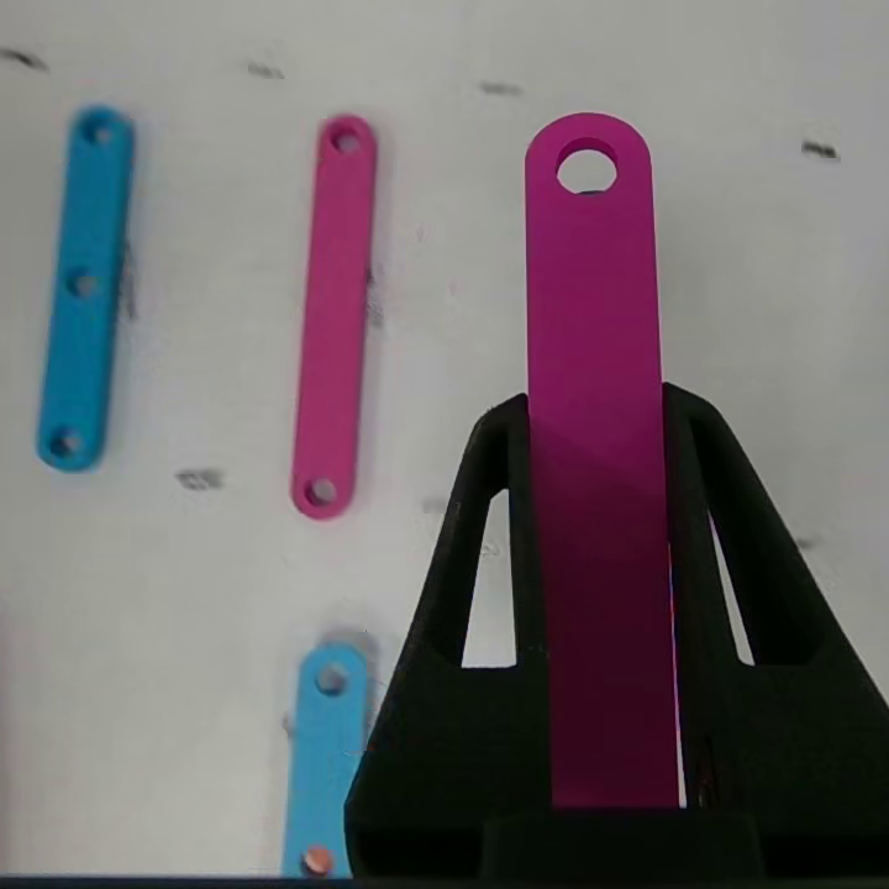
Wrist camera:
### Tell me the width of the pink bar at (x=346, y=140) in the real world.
1.8 centimetres

